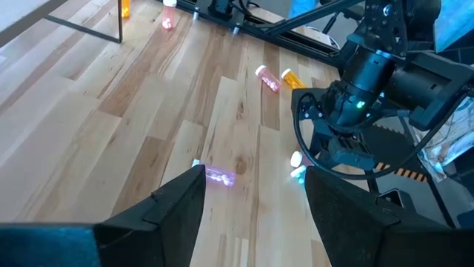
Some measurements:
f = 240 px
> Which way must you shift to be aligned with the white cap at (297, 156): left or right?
Should be right.
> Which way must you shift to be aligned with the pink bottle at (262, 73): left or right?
Should be right.
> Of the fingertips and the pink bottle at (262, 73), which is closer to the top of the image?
The pink bottle at (262, 73) is nearer the top of the image than the fingertips.
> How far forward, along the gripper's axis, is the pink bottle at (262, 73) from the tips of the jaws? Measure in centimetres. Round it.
43 centimetres from the fingertips.
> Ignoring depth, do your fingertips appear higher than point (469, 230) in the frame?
Yes.
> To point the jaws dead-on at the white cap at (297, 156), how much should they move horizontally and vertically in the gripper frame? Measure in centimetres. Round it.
It's 9 centimetres to the right and 12 centimetres down.
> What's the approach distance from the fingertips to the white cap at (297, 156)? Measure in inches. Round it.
11 inches more.
